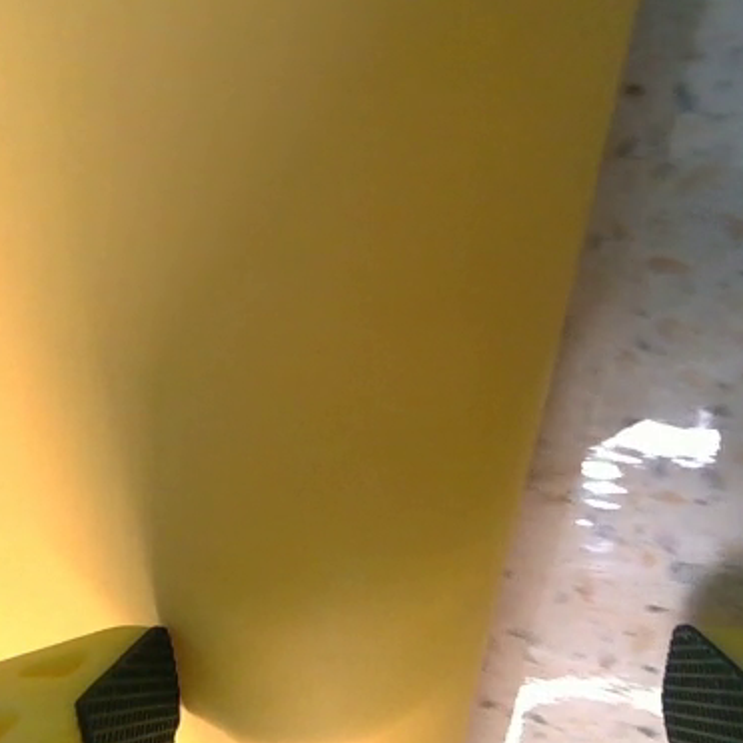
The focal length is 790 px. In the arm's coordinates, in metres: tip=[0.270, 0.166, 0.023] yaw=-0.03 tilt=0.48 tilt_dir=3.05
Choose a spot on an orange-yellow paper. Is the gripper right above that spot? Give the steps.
Orange-yellow paper: at (242, 154)
Where the gripper would land: (448, 622)
Gap right in the image: about -0.020 m
Gap up in the image: about 0.057 m
Image right, in the arm's axes = (cos(yaw), sin(yaw)) = (cos(-0.03), sin(-0.03)) = (1.000, -0.030)
Image up, in the arm's axes = (-sin(yaw), cos(yaw)) = (0.030, 1.000)
Move = gap right * image right + gap up * image up = -0.020 * (1.000, -0.030) + 0.057 * (0.030, 1.000) = (-0.018, 0.058) m
Goal = tip + move = (0.270, 0.166) + (-0.018, 0.058) = (0.252, 0.224) m
Distance to move = sqrt((-0.018)^2 + 0.058^2) = 0.061 m
Lined up (within 0.02 m)? 0.061 >= 0.02, so no
